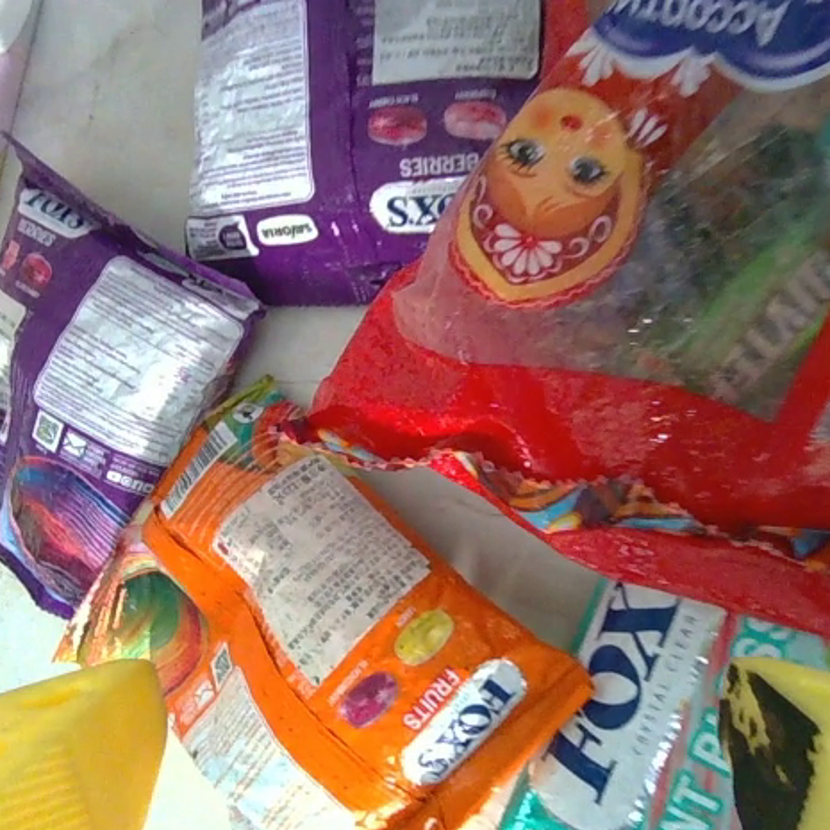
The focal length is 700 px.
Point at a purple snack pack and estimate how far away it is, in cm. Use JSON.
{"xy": [109, 338], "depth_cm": 24.8}
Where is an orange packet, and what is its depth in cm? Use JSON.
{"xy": [372, 697], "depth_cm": 19.7}
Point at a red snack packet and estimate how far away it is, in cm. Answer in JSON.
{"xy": [705, 304], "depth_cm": 13.6}
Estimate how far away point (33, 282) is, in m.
0.260
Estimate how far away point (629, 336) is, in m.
0.139
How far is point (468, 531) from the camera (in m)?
0.229
